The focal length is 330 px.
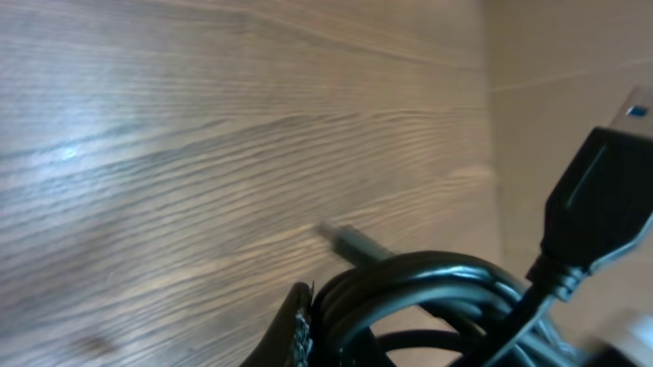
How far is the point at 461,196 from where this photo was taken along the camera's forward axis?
66.0 cm

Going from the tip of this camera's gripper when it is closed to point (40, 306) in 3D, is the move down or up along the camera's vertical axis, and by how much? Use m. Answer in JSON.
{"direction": "down", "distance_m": 0.044}

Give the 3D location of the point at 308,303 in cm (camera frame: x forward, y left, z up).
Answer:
(7.9, 0.4, -2.8)

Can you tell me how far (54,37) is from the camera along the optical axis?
21.6cm

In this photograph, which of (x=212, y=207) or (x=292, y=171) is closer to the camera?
(x=212, y=207)

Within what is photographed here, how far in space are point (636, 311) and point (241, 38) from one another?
2.864 ft

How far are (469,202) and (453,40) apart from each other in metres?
0.328

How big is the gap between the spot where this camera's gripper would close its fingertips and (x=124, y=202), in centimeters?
21.0

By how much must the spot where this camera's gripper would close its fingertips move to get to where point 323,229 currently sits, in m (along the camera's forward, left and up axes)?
(0.292, 0.003, -0.020)

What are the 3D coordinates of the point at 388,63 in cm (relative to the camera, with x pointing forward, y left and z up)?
(48.9, -8.9, 17.8)

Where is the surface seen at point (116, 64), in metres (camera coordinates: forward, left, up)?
(0.241, 0.155, 0.087)

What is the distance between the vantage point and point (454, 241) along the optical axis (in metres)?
0.634

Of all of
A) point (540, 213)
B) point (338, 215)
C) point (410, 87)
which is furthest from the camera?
point (540, 213)

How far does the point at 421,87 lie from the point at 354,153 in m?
0.216

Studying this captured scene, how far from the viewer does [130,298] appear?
0.799 ft

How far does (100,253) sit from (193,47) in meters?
0.179

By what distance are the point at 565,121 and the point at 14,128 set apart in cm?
84.3

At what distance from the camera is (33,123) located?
207mm

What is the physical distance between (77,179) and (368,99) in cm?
34.2

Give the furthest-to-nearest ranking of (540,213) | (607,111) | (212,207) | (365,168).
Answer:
(540,213), (607,111), (365,168), (212,207)

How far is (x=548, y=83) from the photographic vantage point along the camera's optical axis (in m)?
0.692

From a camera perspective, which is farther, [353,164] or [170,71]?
[353,164]

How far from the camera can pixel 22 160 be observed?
20.3cm

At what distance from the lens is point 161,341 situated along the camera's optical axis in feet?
0.848

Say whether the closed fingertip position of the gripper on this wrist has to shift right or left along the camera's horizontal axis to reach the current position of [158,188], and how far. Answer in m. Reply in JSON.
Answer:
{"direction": "left", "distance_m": 0.132}

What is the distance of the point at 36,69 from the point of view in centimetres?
20.9

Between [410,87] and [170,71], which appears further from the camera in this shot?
[410,87]
